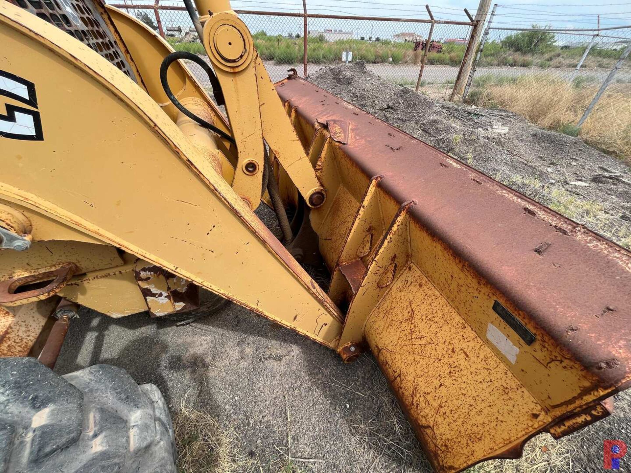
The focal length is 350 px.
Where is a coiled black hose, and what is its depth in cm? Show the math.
Location: (212, 83)
Edges: (170, 54), (231, 142)
Span in the image = √((231 - 170)² + (142 - 54)²) = 107 px
True span ≈ 59.1 cm
Depth = focal length × true span / span in the image = 350 × 59.1 / 107 = 193.3 cm
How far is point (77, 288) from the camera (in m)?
1.82
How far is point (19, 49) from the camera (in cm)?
130.4
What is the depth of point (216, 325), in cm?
240.0
